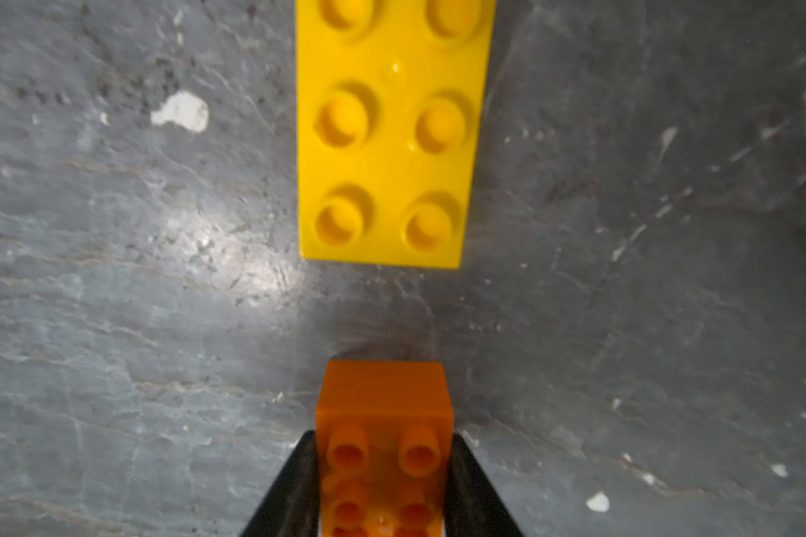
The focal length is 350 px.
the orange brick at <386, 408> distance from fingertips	2.2 cm
